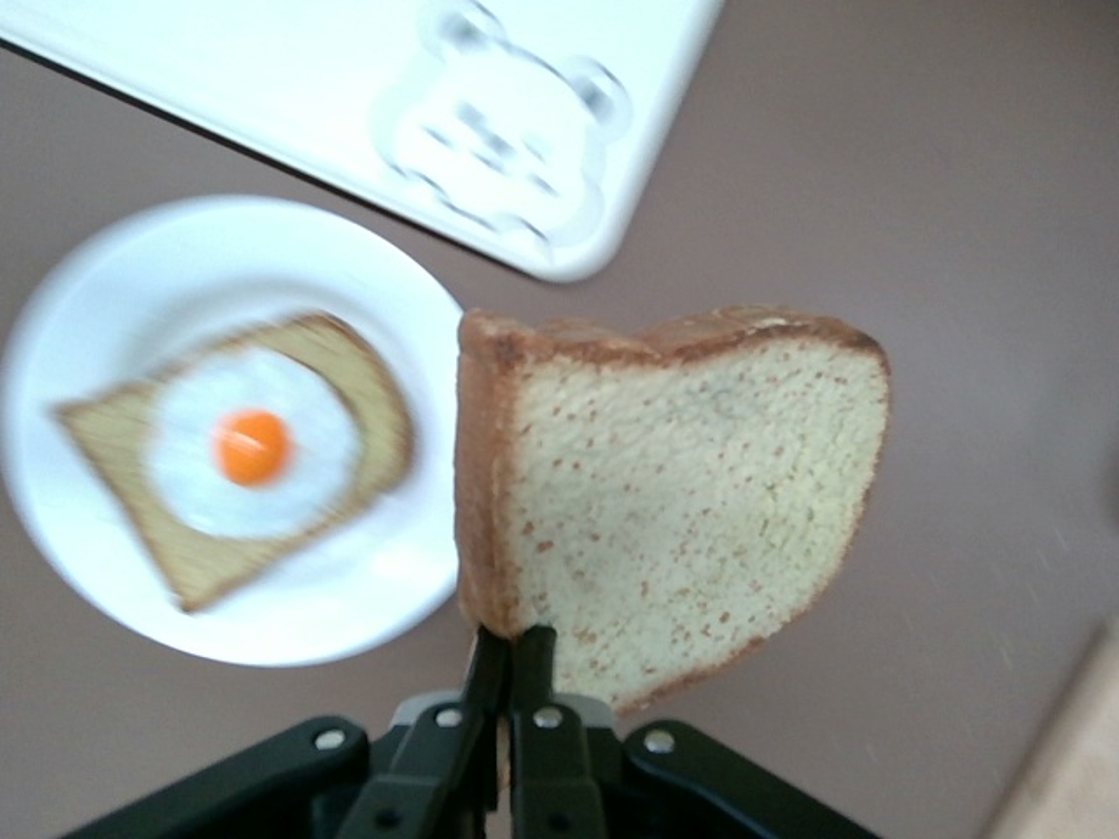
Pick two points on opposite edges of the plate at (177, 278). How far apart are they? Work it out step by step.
Real size ≈ 22.7 cm
Edges: (225, 659), (234, 196)
Apparent size = √((234 − 225)² + (659 − 196)²) = 463 px
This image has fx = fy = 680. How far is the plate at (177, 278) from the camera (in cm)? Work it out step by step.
Distance = focal length × real size ÷ apparent size = 680 × 22.7 ÷ 463 = 33.3 cm
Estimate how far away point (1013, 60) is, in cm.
37.9
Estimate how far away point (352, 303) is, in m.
0.33
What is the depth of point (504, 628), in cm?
15.1
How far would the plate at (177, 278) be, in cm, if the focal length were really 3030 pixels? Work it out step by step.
Distance = focal length × real size ÷ apparent size = 3030 × 22.7 ÷ 463 = 148.6 cm
